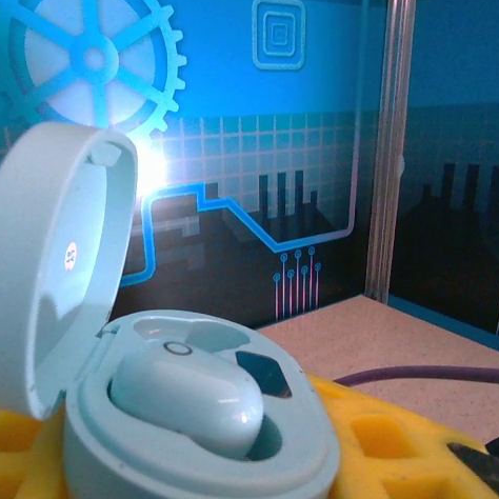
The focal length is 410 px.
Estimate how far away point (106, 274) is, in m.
0.094
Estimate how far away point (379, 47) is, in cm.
81.0
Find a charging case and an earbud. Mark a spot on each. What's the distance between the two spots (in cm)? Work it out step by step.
Charging case: at (20, 325), depth ≈ 4.6 cm
Earbud: at (173, 385), depth ≈ 5.4 cm
Gap in the image plane ≈ 1.9 cm
Depth gap = 5.4 - 4.6 = 0.8 cm
Straight-line distance = sqrt(gap in the image plane^2 + depth gap^2) = sqrt(1.9^2 + 0.8^2) = 2.1 cm
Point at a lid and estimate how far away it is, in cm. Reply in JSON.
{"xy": [62, 159], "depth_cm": 4.8}
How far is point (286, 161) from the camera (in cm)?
77.4
